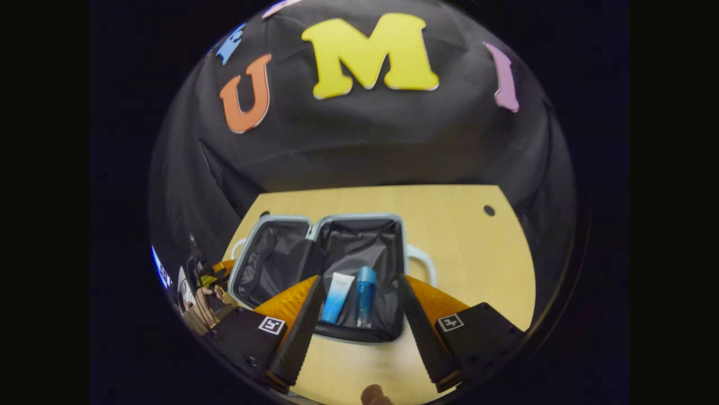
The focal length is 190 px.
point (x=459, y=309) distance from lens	3 inches
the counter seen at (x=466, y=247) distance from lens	17 inches
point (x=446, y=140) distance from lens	20 inches
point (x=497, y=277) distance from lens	14 inches
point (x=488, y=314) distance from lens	3 inches
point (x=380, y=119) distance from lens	20 inches
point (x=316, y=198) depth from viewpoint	26 inches
